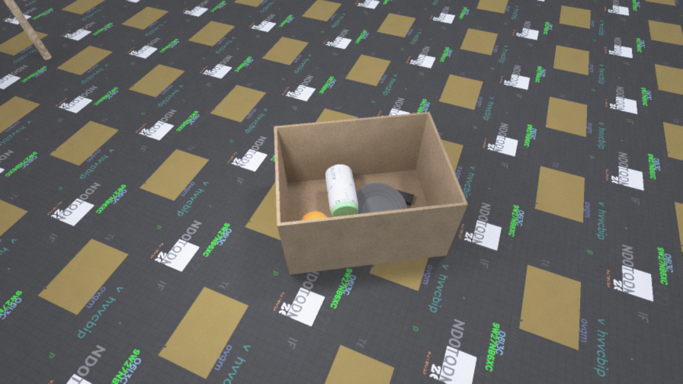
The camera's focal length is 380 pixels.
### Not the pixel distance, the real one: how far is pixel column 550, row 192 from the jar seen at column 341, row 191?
61.5 centimetres

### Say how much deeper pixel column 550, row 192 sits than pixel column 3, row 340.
24.3 centimetres

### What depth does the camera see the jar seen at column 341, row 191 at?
97.3 centimetres

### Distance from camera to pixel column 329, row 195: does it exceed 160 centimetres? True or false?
false

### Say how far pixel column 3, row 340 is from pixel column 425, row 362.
93.9 centimetres

